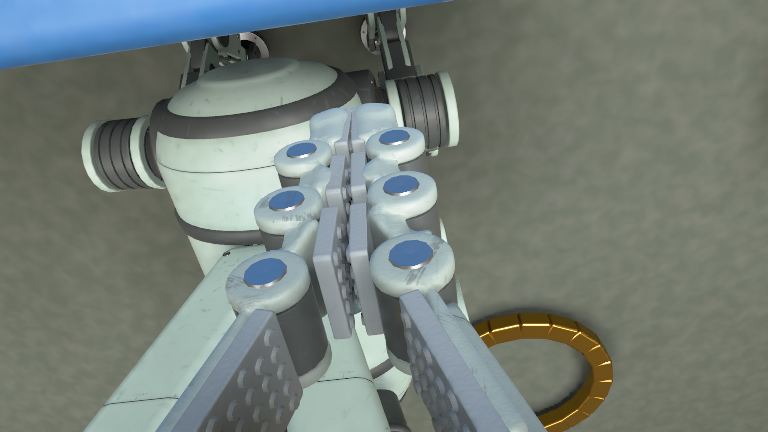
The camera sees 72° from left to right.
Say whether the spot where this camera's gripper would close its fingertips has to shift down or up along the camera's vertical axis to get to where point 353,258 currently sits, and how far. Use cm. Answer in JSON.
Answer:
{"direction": "down", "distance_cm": 2.2}

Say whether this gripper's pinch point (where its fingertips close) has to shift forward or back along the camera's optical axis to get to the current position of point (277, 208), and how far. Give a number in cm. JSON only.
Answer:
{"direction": "back", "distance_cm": 3.8}

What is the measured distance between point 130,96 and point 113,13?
1010mm

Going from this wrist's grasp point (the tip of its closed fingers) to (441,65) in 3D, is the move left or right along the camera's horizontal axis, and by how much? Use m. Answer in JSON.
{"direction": "right", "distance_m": 0.128}

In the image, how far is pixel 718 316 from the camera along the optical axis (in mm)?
1526

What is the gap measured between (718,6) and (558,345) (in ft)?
3.193

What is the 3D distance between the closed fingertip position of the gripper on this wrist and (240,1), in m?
0.131

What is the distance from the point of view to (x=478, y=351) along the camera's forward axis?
0.081 m

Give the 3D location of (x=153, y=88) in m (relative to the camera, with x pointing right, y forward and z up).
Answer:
(-0.492, 1.130, 0.272)

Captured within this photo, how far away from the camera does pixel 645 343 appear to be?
1.583 meters

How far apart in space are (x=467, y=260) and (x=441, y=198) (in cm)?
20.9

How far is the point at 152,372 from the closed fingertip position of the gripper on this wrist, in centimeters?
38.3

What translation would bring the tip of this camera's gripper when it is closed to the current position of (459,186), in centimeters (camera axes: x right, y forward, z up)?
(18.9, 112.5, 5.7)

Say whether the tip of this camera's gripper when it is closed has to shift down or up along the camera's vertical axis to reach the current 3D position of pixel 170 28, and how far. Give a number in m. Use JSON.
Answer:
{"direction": "up", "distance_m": 0.072}

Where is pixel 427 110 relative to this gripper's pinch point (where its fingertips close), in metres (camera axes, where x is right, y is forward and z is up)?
(0.057, 0.452, 0.106)

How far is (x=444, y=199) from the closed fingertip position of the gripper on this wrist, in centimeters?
115.6

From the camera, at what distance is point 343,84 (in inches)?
22.44

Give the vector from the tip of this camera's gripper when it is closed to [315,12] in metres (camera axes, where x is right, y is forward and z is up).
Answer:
(-0.024, 0.094, 0.079)

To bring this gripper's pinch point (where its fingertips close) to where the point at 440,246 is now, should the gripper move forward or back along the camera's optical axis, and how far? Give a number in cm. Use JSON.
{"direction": "back", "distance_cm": 5.6}

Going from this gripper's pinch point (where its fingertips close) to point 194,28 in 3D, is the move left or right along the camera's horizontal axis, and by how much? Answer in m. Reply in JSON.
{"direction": "left", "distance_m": 0.080}
